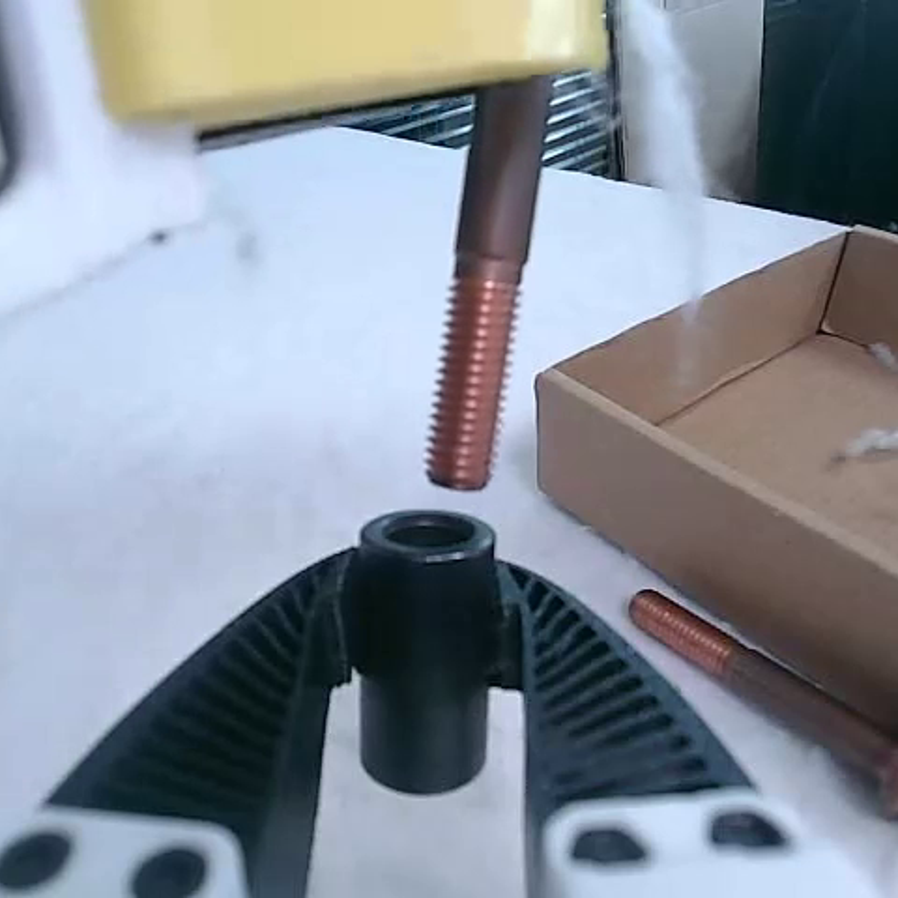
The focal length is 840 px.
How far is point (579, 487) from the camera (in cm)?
25.4
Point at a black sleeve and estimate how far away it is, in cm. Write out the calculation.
Position in the image: (425, 646)
Opposite edges: (422, 511), (422, 794)
Span in pixels = 794 - 511 = 283 px
True span ~ 4.3 cm
Distance = focal length * true span / span in pixels = 840 * 4.3 / 283 = 12.8 cm
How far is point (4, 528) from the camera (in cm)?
27.8
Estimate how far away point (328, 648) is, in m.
0.118
